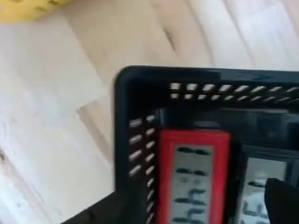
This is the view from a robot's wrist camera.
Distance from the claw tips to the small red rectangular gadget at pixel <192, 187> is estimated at 0.03 m.
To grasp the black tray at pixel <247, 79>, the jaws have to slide right.
